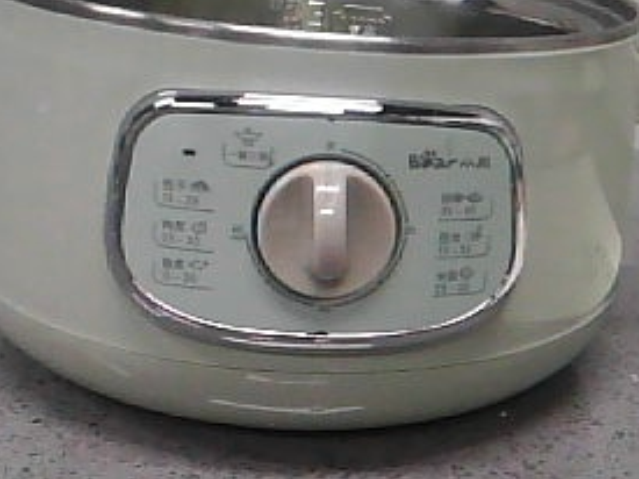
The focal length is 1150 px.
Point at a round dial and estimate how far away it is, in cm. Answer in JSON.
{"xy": [328, 217], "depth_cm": 30.6}
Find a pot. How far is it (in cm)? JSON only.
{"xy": [291, 182], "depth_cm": 30.8}
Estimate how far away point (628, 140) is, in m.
0.396
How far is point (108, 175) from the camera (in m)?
0.321
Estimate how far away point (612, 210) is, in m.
0.394
